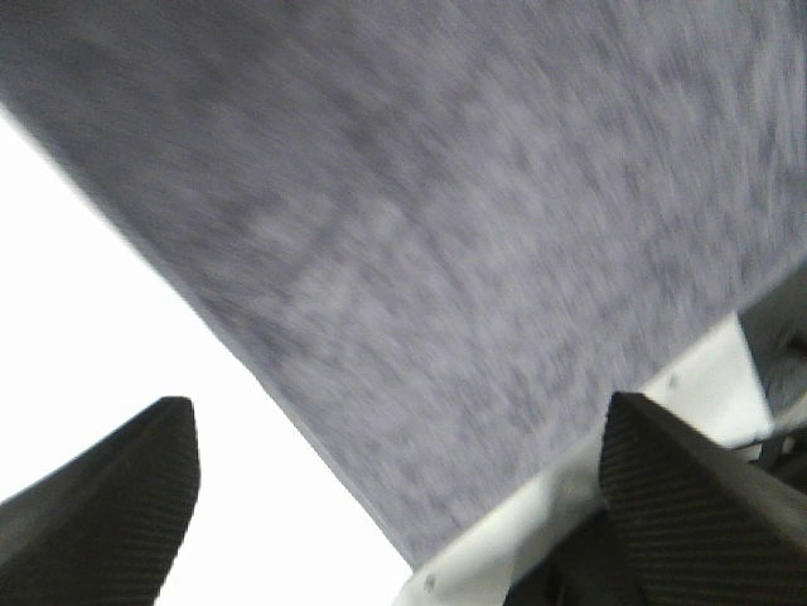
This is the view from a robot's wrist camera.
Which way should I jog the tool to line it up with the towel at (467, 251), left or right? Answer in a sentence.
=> Relative to my fingers, the towel at (467, 251) is on my right.
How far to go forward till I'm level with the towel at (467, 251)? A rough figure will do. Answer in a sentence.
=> The forward distance from the fingertips along the gripper's axis to the towel at (467, 251) is 0.17 m.
